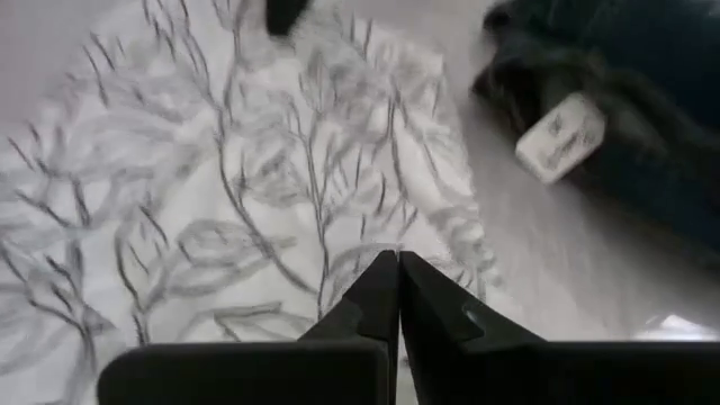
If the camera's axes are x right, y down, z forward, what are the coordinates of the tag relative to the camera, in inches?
(5.2, -1.8, 9.2)
